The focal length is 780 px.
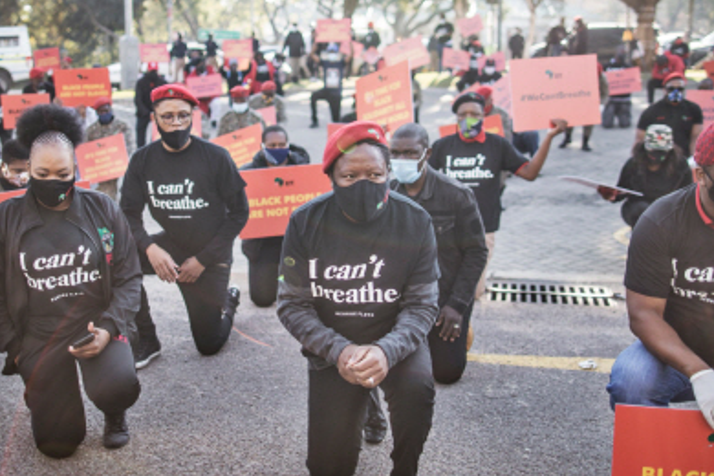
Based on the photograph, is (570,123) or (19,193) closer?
(19,193)

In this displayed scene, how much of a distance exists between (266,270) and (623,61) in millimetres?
16523

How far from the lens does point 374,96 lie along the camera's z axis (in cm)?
798

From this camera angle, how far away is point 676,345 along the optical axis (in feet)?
11.5

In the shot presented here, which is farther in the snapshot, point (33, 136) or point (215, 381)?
point (215, 381)

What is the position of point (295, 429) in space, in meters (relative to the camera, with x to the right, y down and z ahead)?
(-0.36, 1.10, 4.51)

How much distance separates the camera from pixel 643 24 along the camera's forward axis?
2797 centimetres

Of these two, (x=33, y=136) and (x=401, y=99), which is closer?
(x=33, y=136)

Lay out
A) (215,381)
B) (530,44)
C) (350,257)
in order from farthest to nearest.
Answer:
(530,44)
(215,381)
(350,257)

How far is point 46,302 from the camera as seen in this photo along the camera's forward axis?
13.4 feet

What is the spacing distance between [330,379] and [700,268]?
1740 mm

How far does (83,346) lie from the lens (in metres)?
3.94

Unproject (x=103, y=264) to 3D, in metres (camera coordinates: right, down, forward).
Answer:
(-1.39, 0.14, 4.18)

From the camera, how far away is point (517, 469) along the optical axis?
4.09m

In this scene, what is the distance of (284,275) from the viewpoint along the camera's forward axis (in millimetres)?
3659

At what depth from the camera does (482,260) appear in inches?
189

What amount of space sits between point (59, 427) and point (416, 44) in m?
9.29

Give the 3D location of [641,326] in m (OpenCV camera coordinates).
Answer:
(1.28, 0.40, 3.58)

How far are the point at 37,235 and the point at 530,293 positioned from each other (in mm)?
4486

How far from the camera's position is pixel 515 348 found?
227 inches

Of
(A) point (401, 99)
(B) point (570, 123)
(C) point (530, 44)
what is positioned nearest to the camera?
(B) point (570, 123)

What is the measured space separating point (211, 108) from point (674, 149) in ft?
35.5

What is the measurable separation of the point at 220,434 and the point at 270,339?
1.56m
